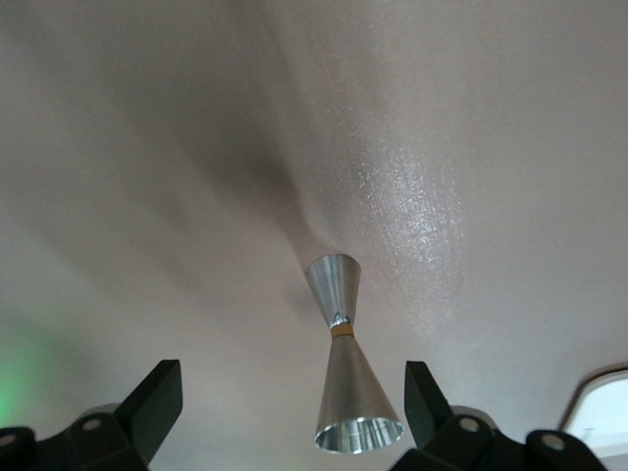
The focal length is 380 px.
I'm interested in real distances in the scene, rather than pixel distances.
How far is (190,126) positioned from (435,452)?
0.580 ft

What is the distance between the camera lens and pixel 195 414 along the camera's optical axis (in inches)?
16.41

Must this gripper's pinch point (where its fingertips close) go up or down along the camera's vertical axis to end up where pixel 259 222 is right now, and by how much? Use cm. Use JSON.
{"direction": "up", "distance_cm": 7.3}

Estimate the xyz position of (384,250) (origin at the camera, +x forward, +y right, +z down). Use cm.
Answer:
(26.8, 4.7, 0.8)

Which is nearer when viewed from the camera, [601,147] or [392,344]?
[601,147]

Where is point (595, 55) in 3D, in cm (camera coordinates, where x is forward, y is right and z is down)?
(18.8, 13.8, -9.2)

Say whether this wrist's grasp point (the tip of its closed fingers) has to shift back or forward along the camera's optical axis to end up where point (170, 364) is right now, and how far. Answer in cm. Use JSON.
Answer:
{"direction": "back", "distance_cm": 2.0}

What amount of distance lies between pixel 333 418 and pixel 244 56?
0.18 metres

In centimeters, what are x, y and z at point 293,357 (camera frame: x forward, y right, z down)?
(35.4, -2.2, 11.0)

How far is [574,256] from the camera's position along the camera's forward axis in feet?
0.95

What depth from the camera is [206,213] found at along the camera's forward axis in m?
0.23

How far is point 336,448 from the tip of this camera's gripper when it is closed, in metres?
0.07

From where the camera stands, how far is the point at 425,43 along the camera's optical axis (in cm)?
17.7

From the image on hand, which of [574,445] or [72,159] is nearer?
[574,445]

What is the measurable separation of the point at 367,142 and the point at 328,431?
0.16m

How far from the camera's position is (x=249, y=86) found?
18.3 cm

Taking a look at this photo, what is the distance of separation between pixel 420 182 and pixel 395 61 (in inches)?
2.95

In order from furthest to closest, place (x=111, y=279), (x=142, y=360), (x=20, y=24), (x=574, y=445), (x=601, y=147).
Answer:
(x=142, y=360) → (x=111, y=279) → (x=601, y=147) → (x=20, y=24) → (x=574, y=445)

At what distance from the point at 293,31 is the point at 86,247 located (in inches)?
7.26

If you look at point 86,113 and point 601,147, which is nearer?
point 86,113

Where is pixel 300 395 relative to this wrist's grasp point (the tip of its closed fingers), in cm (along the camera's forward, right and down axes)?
(24.4, -0.7, 10.6)

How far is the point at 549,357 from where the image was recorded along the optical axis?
39.9 cm

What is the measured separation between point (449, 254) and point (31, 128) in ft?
0.86

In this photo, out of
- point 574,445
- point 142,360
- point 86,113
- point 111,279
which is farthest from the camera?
point 142,360

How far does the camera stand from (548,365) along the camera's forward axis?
41.1 cm

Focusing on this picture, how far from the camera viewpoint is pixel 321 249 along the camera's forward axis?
0.26m

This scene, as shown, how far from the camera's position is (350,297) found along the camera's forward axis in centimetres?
26.5
